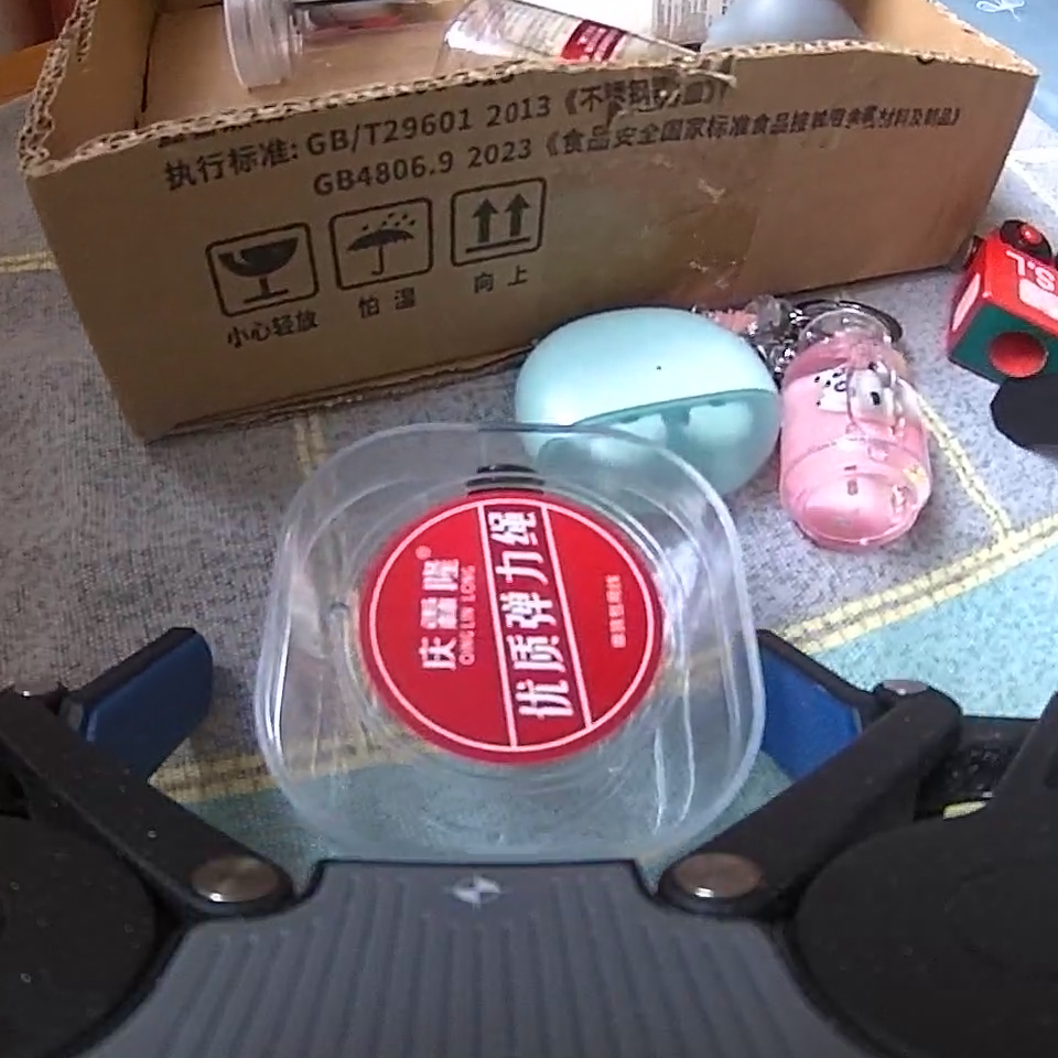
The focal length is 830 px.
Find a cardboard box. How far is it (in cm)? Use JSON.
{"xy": [530, 197], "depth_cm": 16.2}
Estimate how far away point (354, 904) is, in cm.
5.7
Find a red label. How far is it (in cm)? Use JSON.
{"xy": [513, 615], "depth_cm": 11.7}
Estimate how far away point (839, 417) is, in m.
0.159
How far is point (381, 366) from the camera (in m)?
0.187
